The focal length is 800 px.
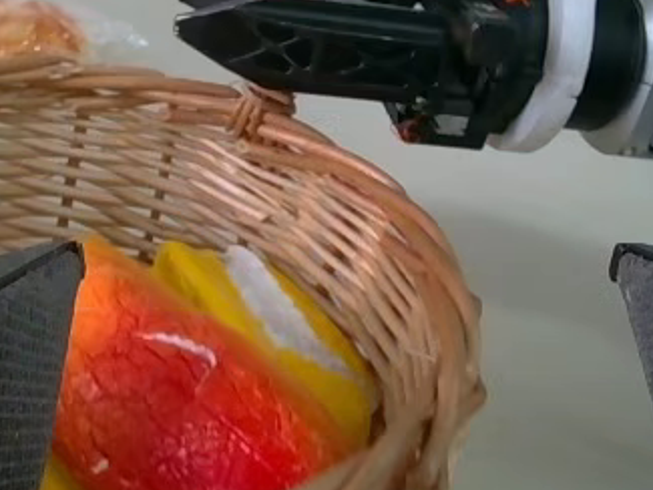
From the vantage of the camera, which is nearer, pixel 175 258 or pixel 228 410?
pixel 228 410

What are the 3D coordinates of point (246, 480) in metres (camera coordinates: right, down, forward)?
(-0.017, 0.048, 0.164)

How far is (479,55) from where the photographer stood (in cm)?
21.6

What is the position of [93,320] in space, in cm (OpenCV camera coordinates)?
(-5.5, 1.8, 18.5)

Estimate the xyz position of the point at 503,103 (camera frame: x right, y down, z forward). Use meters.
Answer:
(0.051, -0.041, 0.234)

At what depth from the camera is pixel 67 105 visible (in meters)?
0.250

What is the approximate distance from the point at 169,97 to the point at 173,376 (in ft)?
0.360

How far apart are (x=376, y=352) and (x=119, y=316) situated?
8.7 cm

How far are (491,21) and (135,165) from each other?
125 mm

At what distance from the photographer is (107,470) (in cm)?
17.2

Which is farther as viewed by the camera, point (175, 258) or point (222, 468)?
point (175, 258)

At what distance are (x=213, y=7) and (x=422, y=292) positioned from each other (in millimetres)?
95

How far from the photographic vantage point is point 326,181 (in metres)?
0.244

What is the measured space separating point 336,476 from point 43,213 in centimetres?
17.8

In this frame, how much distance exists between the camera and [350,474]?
13.5 centimetres

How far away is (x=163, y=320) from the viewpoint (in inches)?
7.22

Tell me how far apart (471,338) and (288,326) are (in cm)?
7.3

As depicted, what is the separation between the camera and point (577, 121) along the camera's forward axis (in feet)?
0.834

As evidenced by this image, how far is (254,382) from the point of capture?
176mm

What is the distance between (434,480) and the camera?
147 millimetres
